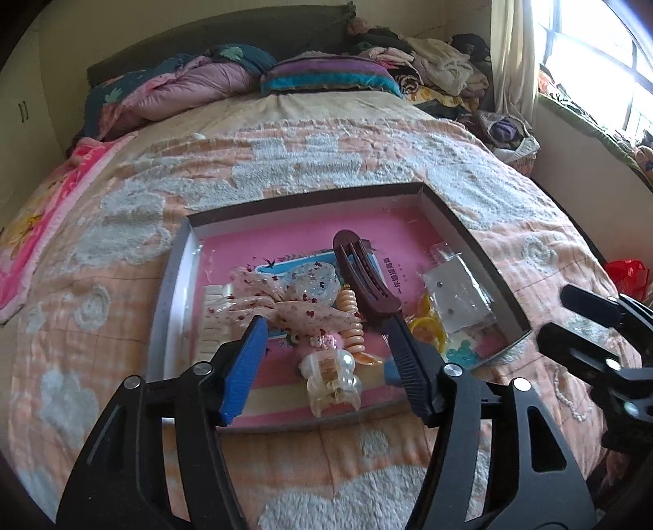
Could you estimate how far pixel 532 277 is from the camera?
0.758ft

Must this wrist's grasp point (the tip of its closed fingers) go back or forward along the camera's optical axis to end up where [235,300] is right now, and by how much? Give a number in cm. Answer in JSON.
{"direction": "forward", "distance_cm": 3.6}

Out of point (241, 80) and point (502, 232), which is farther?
point (241, 80)

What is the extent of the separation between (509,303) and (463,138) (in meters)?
0.547

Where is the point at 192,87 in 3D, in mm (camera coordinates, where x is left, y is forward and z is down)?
(591, 806, -764)

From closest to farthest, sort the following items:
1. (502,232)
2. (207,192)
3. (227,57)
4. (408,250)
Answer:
(408,250)
(502,232)
(207,192)
(227,57)

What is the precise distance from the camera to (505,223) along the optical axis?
0.302 metres

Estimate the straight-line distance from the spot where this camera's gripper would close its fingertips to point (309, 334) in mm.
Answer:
38

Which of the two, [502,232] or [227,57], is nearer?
[502,232]

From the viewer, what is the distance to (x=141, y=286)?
0.229 m

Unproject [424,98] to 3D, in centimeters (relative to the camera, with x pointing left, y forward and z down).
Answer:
(-61.0, 123.4, -99.4)

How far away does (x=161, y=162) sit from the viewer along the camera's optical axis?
1.438ft

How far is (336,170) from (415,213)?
154mm

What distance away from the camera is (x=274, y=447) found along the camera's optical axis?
0.139 metres

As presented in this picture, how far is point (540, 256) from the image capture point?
25.6 centimetres

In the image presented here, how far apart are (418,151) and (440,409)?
1.666 ft

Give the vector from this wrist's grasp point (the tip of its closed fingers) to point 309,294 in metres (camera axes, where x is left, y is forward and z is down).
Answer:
(0.012, 0.059, -0.008)

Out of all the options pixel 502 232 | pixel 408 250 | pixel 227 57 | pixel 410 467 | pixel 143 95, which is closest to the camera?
pixel 410 467

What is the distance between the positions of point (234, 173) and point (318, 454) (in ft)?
1.327

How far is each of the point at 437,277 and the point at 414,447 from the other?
142 mm

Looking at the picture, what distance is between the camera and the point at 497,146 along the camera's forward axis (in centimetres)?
104.4

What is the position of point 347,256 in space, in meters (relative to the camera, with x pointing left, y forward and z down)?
(-0.022, 0.246, -0.003)

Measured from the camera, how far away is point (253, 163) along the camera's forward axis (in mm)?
408

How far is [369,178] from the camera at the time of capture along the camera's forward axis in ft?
1.229

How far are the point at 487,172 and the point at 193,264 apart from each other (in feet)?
1.753

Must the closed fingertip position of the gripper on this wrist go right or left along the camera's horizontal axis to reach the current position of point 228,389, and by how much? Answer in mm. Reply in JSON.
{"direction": "left", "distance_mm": 31}

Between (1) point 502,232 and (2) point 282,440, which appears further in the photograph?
(1) point 502,232
